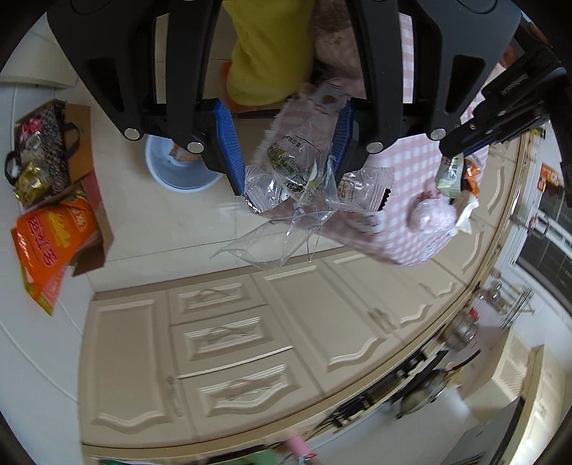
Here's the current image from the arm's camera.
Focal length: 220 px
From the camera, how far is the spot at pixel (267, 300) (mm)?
Maybe 904 mm.
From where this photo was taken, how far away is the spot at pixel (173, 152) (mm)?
It's about 692 mm away.
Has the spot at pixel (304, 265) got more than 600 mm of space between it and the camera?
yes
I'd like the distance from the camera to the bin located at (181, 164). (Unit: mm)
726 mm.
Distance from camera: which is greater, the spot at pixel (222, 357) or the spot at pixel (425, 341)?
The more distant is the spot at pixel (425, 341).
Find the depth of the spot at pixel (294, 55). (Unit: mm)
277 mm from the camera.
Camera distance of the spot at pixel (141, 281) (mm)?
Maybe 884 mm.
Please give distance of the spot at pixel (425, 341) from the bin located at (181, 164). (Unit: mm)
Roughly 1253 mm in a straight line.
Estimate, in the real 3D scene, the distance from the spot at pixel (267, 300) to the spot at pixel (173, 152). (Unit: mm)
It's about 701 mm.
